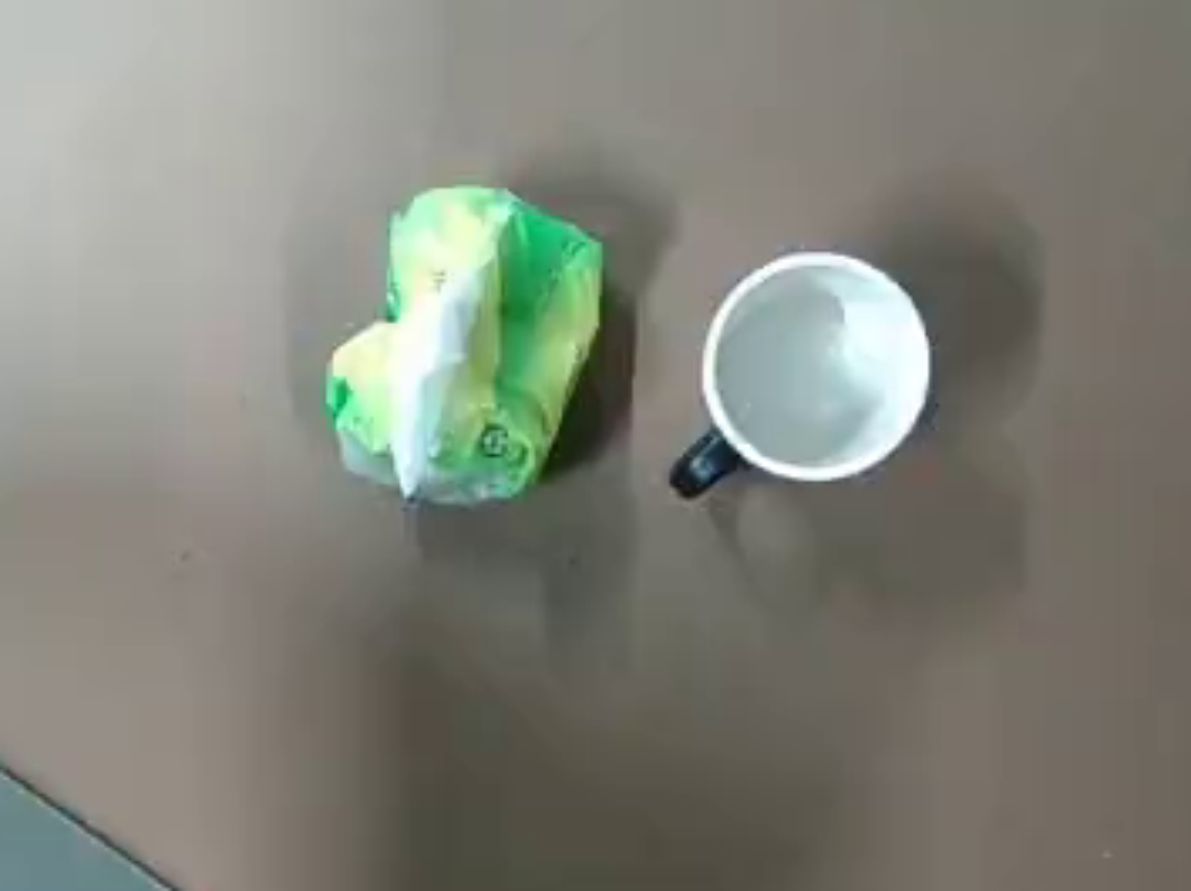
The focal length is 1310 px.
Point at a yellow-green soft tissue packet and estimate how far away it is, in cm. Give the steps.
Position in the image: (449, 395)
Opposite edges: (403, 491), (527, 208)
Size in the image = √((527 − 403)² + (491 − 208)²) = 309 px
Real size ≈ 13.7 cm
Distance from the camera = focal length × real size / size in the image = 1310 × 13.7 / 309 = 58.1 cm
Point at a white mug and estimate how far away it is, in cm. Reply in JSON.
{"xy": [812, 344], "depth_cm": 62.7}
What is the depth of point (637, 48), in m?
0.621
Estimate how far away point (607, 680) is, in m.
0.646
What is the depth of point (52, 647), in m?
0.643
